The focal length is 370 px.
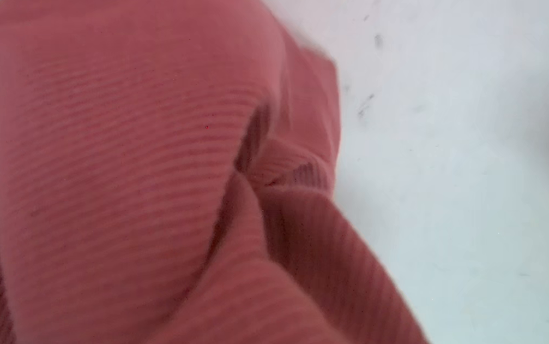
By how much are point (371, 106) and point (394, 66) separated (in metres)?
0.020

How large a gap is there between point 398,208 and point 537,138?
63 millimetres

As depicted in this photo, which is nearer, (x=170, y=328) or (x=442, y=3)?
(x=170, y=328)

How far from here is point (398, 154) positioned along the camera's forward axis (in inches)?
7.28

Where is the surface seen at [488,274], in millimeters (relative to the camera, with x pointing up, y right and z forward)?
(-39, 88, 190)

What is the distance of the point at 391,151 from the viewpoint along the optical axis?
185 millimetres

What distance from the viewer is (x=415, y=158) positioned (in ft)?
0.607

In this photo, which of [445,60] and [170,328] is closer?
[170,328]

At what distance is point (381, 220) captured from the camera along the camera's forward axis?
18.7 centimetres

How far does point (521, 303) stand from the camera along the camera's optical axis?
0.191m

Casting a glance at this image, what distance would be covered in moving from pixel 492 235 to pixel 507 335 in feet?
0.128

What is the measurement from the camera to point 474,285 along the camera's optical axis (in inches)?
7.49

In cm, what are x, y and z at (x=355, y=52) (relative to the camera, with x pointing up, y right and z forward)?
(5.4, 3.7, 18.1)

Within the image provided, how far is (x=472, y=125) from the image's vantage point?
0.606 feet

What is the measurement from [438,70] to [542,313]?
4.06 inches

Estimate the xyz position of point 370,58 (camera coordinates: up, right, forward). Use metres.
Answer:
(0.051, 0.043, 0.181)

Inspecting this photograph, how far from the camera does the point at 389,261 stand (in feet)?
0.618

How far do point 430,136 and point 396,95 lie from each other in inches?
0.88

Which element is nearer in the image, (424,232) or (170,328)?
(170,328)

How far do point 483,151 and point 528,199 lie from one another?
25 mm

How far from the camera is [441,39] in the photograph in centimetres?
18.1
